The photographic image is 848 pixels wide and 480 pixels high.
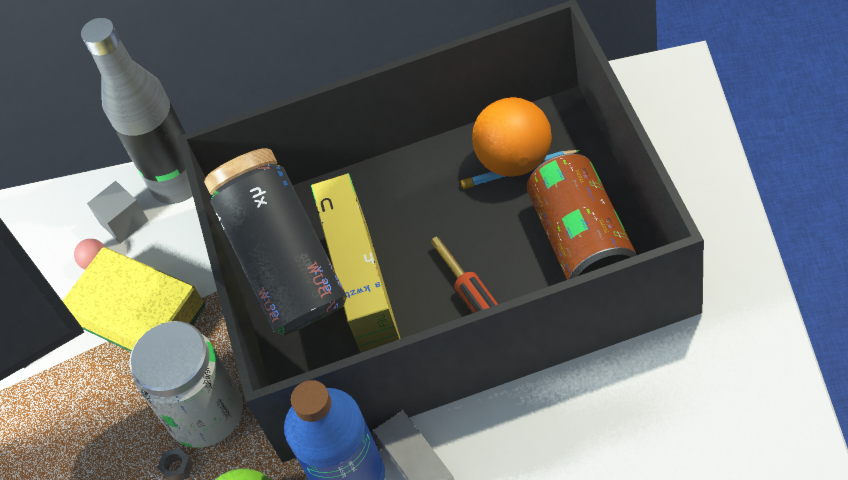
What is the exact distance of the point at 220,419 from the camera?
118.9 centimetres

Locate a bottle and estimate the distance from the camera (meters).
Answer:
(139,114), 1.267 meters

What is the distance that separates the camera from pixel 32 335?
113.5cm

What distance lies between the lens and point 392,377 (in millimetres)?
1136

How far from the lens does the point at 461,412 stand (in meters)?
1.197

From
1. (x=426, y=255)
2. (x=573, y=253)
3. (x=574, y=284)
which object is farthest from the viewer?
(x=426, y=255)

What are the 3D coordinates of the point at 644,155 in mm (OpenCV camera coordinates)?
(195, -75, 1186)

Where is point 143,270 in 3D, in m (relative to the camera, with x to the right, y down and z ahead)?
(-0.270, 0.029, 1.291)

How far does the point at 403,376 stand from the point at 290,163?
0.297 metres

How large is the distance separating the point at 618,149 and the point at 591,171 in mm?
56

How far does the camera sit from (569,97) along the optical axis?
1.368 metres

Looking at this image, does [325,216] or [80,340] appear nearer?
[325,216]

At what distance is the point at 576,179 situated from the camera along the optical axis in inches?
48.43

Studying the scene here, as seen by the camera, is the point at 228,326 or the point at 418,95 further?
the point at 418,95

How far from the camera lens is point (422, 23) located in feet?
5.639

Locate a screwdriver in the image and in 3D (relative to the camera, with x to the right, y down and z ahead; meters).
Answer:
[467,282], at (0.040, 0.039, 1.236)

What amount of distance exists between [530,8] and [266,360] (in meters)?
0.685

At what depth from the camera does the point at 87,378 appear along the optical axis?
1278 millimetres

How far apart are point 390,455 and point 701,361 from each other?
0.286m
